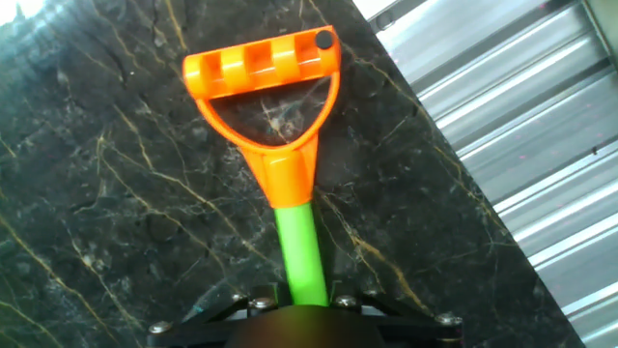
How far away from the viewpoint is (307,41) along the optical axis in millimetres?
216

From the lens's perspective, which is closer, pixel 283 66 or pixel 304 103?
pixel 283 66

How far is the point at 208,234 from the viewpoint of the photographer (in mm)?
262

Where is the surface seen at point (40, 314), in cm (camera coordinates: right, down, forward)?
(-17.7, 9.4, 28.5)

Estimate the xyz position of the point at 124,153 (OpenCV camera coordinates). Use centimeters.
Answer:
(-10.9, -1.0, 25.3)

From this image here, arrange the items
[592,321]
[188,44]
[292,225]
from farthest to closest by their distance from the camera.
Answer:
[592,321], [188,44], [292,225]

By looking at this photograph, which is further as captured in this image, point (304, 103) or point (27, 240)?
point (27, 240)

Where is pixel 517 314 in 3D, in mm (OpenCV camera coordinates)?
(121, 86, 260)

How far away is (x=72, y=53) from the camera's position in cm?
24.1

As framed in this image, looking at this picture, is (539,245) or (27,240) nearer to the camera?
(539,245)

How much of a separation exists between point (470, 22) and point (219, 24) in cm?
13.0

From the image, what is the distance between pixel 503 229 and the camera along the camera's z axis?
0.25 meters

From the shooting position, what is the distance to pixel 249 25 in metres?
0.23

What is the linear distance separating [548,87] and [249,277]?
0.20 meters

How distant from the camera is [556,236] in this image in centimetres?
24.8

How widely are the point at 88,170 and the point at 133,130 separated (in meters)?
0.04

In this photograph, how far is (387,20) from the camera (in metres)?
0.23

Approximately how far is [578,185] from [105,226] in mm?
274

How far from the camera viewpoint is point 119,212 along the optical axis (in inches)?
10.33

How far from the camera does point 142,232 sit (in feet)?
0.87

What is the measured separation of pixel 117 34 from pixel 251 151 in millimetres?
98

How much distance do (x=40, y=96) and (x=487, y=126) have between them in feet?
0.82

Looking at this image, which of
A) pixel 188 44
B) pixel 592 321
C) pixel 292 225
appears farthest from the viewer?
pixel 592 321
